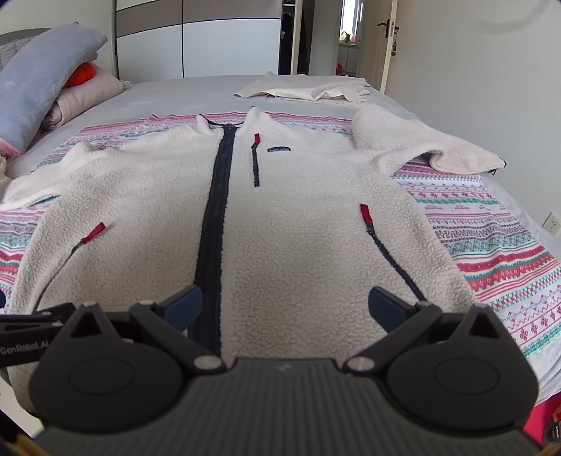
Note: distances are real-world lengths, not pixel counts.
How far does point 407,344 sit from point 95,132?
3.067 feet

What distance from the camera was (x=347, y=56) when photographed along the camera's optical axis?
12.284ft

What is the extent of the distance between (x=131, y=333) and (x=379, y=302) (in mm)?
104

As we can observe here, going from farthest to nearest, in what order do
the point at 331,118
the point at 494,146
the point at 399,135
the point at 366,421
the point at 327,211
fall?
the point at 494,146 → the point at 331,118 → the point at 399,135 → the point at 327,211 → the point at 366,421

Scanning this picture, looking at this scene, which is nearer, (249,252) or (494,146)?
(249,252)

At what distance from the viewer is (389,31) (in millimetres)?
1556

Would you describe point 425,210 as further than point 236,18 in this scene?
No

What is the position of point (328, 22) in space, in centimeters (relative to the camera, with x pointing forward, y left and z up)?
(290.8, -65.4, 298.5)

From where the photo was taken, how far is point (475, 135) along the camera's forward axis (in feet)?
3.693

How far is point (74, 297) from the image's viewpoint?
20.3 cm

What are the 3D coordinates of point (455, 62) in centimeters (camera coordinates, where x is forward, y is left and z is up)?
(110.6, -106.6, 102.2)

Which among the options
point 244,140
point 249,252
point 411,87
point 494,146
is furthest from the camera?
point 411,87

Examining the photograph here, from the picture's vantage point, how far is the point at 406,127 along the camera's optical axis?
0.454 meters

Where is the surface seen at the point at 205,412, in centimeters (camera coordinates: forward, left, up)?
(4.0, 1.5, -3.6)

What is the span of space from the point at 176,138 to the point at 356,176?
38.8 centimetres

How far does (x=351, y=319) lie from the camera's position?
0.220m

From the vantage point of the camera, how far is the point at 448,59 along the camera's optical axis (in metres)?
1.159

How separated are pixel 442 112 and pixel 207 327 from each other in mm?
1812

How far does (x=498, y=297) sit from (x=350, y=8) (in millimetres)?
4823

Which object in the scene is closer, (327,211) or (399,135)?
(327,211)

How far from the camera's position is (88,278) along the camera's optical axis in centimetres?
22.7

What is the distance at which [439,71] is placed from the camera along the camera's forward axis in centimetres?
127.5

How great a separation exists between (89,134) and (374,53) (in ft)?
7.797
